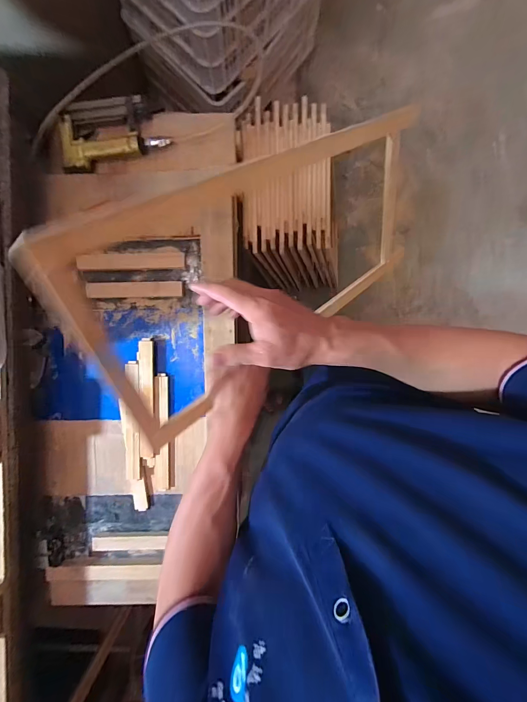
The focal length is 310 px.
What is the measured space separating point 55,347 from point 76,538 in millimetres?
421

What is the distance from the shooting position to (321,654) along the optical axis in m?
0.191

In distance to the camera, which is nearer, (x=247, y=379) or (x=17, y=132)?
(x=247, y=379)

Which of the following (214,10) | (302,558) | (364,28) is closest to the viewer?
(302,558)

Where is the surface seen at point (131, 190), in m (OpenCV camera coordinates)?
(-0.285, -0.349, 0.675)

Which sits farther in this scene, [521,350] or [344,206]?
[344,206]

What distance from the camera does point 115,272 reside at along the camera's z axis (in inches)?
25.98

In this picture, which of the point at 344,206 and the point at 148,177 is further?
the point at 344,206

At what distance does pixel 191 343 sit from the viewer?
26.24 inches

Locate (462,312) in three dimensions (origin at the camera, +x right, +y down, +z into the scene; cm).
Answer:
(87.1, -16.8, 136.2)

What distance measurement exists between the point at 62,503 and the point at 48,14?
4.422 ft

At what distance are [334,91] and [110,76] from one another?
91.9 centimetres

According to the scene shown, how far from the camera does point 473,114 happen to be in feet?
4.409

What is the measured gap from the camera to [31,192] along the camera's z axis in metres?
0.626

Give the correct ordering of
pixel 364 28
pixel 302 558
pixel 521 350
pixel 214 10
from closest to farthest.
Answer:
1. pixel 302 558
2. pixel 521 350
3. pixel 214 10
4. pixel 364 28

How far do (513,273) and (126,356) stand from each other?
1716 millimetres

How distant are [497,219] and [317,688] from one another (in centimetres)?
181.8

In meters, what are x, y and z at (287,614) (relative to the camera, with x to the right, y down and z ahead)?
(0.018, 0.197, 0.232)

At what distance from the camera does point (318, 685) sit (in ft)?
0.596

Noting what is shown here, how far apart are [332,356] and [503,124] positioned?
1.682 m

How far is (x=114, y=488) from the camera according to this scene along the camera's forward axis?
0.687 meters

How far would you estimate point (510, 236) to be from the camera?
1.441 m

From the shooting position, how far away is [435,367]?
328 mm
